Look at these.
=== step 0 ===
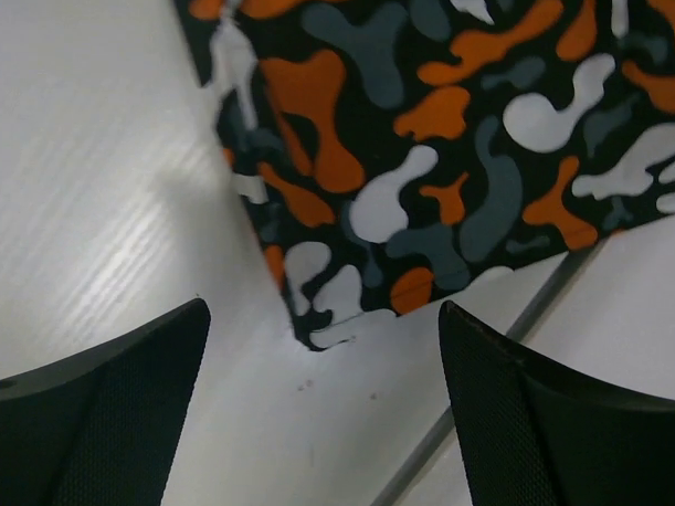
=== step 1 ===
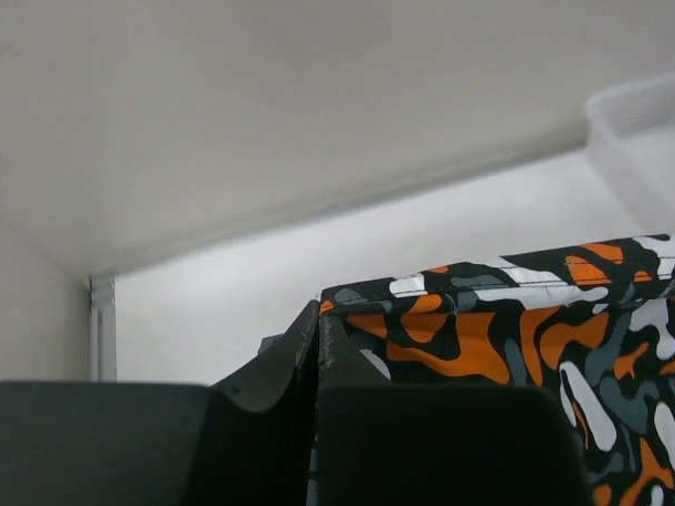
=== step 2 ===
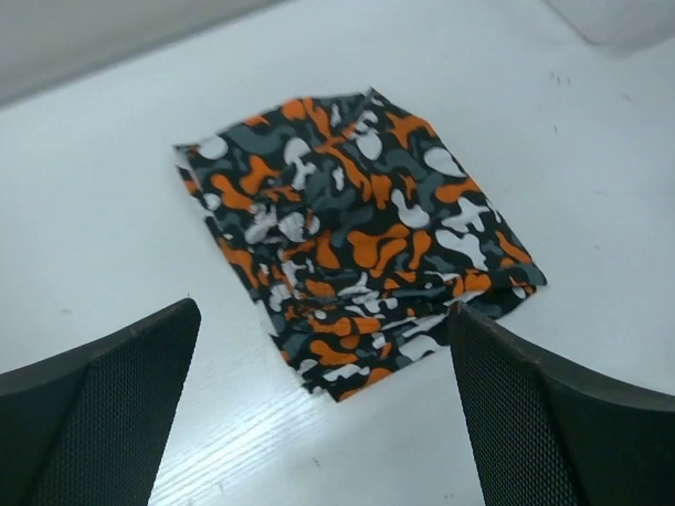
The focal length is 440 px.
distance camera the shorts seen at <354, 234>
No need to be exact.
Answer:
44 cm
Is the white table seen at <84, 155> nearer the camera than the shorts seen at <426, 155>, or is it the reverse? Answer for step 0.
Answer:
the white table
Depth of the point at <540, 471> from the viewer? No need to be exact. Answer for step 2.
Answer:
8 cm
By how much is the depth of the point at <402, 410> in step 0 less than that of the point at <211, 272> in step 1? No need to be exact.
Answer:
48 cm
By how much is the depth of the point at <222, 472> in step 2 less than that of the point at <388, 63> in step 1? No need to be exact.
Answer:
19 cm
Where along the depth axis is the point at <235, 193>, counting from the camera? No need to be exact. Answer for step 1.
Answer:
69 cm
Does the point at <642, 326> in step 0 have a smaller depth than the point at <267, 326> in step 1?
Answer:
yes
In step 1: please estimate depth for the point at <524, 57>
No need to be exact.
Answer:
63 cm
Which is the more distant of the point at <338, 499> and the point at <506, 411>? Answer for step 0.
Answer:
the point at <338, 499>
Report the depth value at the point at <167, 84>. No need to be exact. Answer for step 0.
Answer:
18 cm
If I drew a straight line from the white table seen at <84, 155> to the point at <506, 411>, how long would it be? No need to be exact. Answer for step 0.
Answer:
19 cm
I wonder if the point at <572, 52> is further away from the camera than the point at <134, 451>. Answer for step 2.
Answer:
yes
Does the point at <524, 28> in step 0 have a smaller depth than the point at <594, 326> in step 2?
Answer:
yes
